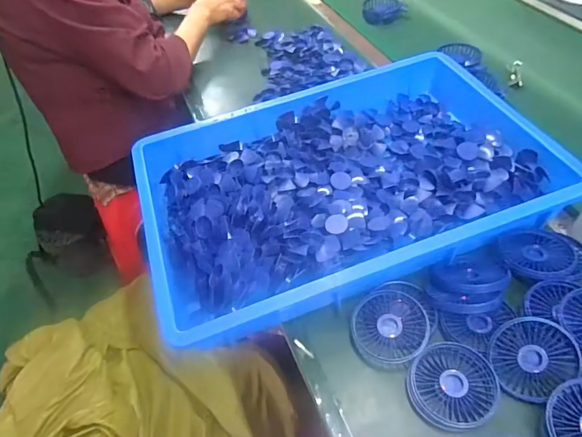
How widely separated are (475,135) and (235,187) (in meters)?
0.381

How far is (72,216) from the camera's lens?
1441 mm

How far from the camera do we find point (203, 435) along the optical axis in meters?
0.970

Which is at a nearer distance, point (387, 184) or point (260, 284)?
point (260, 284)

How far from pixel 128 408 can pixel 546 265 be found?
2.918 feet

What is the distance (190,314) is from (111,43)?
0.590 meters

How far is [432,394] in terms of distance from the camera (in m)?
0.448

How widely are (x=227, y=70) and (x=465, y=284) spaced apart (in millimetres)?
716

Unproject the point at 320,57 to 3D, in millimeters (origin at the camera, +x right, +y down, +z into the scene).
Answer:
(59, -324, 836)

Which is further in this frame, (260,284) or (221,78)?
(221,78)

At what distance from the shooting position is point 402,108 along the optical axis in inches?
29.32

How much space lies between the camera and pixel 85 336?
1053 millimetres

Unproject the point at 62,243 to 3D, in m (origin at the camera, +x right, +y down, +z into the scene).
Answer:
(-0.797, 0.086, 1.432)

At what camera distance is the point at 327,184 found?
1.997ft

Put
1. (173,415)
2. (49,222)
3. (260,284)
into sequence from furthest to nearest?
1. (49,222)
2. (173,415)
3. (260,284)

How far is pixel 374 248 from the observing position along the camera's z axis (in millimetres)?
527

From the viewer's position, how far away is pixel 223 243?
553 millimetres

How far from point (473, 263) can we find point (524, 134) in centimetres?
21.3

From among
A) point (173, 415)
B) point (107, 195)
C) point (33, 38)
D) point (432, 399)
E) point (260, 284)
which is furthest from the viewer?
point (107, 195)

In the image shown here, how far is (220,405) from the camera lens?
991 mm

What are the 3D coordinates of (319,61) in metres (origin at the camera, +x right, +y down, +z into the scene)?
(0.056, -0.314, 0.829)

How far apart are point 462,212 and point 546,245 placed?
108 mm
